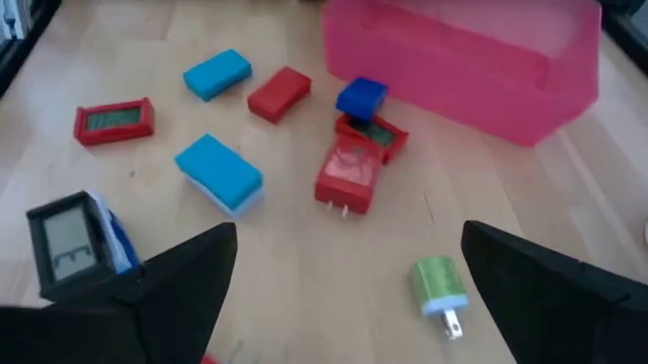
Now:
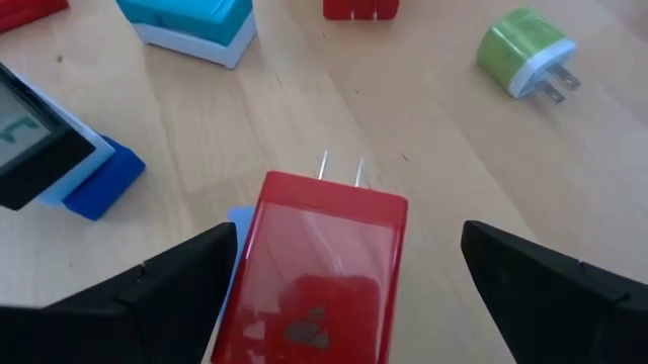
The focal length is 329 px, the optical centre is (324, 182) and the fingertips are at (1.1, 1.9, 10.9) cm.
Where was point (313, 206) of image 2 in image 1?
out of view
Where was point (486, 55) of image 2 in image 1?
[413, 275]
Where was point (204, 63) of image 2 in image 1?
[218, 209]
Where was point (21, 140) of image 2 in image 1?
[79, 261]
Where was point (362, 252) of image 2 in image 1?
out of view
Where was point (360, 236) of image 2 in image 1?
out of view
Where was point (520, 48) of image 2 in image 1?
[431, 287]
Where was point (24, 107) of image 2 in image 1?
[89, 238]
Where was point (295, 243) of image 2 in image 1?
out of view
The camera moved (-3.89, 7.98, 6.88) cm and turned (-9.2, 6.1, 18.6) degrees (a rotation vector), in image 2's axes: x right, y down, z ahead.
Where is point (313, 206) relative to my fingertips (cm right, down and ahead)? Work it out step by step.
Match in image 1: out of view, so can't triangulate
Depth by eye ≈ 9.4 cm
Right of the camera = (x - centre x) · depth / focal length = (313 - 324) · 9.4 / 329 = -0.3 cm
Down from the camera = (y - centre y) · depth / focal length = (206 - 182) · 9.4 / 329 = 0.7 cm
Offset = (right, down, depth) - fingertips = (-0.3, 0.7, 9.4) - (1.1, 1.9, 10.9) = (-1.4, -1.2, -1.5) cm
Between the fingers? maybe
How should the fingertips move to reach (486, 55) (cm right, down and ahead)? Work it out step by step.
Match in image 1: (413, 275)
Lens distortion: small
Without the rotation = (413, 275) rotated by (9.2, -6.1, -18.6) degrees = (390, 193)
Shift in y = 193 - 55 = 138 px
Pixels from centre = 193 - 182 = 11 px
Depth = (focal length · move down - pixels from centre · move ahead) / shift = (329 · 7.98 - 11 · 6.88) / 138 = (2625.42 - 75.68) / 138 = 2549.74 / 138 = 18.5 cm
Right of the camera = (x - centre x) · depth / focal length = (486 - 324) · 18.5 / 329 = 9.1 cm
Down from the camera = (y - centre y) · depth / focal length = (55 - 182) · 18.5 / 329 = -7.1 cm
Offset = (right, down, depth) - fingertips = (9.1, -7.1, 18.5) - (1.1, 1.9, 10.9) = (8.0, -9.0, 7.6) cm
Between the fingers? no
